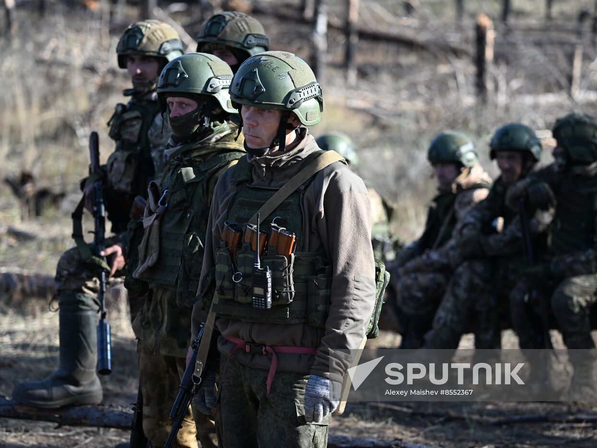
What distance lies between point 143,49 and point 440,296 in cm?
478

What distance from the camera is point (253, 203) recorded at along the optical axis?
6200 millimetres

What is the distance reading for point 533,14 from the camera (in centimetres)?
6268

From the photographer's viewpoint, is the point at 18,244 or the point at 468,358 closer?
the point at 468,358

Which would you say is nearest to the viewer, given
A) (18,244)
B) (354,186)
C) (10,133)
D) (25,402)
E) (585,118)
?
(354,186)

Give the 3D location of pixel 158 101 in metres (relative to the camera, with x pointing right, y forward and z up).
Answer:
(-0.77, 8.39, 0.67)

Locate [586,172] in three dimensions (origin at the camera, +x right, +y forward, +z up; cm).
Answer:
(222, 1178, 40)

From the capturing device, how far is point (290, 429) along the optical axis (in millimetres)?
5828

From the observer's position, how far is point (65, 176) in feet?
79.9

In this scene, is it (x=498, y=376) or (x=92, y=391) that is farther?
(x=498, y=376)

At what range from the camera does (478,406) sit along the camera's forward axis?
39.2 ft

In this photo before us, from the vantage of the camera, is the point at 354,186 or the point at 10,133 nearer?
the point at 354,186

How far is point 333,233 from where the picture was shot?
19.2 ft

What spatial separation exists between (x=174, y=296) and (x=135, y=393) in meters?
4.54

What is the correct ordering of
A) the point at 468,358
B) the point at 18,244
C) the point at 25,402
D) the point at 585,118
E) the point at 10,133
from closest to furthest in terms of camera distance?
the point at 25,402 < the point at 585,118 < the point at 468,358 < the point at 18,244 < the point at 10,133

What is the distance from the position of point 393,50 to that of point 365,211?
43176 mm

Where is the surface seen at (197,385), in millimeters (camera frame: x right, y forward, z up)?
(-439, 6647, -703)

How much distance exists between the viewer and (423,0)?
66664 millimetres

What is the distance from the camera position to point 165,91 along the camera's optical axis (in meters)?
7.63

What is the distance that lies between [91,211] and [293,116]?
4.18 metres

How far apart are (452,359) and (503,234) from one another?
1.24 metres

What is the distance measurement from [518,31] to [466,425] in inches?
1628

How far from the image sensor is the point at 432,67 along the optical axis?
43234 mm
